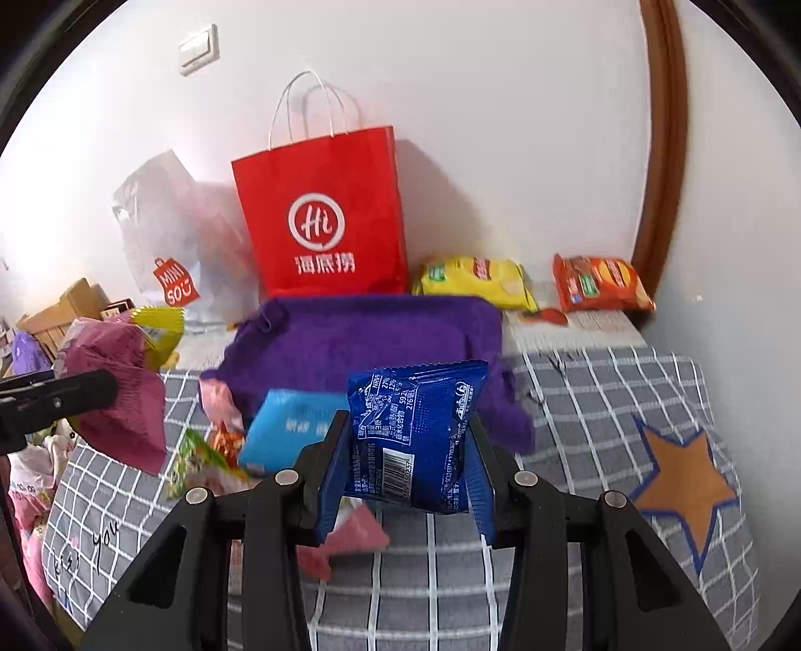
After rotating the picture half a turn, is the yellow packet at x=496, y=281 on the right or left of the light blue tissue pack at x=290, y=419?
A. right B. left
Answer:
B. left
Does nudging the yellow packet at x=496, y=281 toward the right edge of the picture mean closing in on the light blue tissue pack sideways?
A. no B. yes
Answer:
A. no
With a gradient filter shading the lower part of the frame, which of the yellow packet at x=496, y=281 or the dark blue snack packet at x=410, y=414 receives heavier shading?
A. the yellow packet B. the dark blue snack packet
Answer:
B. the dark blue snack packet
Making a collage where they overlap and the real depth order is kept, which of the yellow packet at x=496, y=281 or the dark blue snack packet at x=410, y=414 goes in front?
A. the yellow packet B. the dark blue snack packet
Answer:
B. the dark blue snack packet
